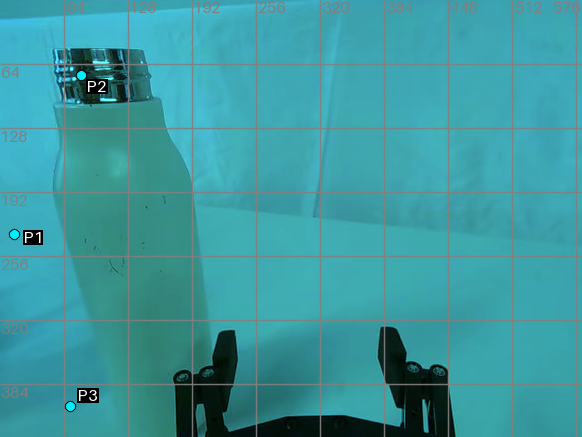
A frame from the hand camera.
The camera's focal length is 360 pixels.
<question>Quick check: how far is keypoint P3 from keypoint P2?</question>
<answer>22.1 centimetres</answer>
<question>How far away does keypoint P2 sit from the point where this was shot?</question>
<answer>16.4 centimetres</answer>
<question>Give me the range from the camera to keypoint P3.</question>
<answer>24.8 centimetres</answer>
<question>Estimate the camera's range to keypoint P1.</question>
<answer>51.5 centimetres</answer>
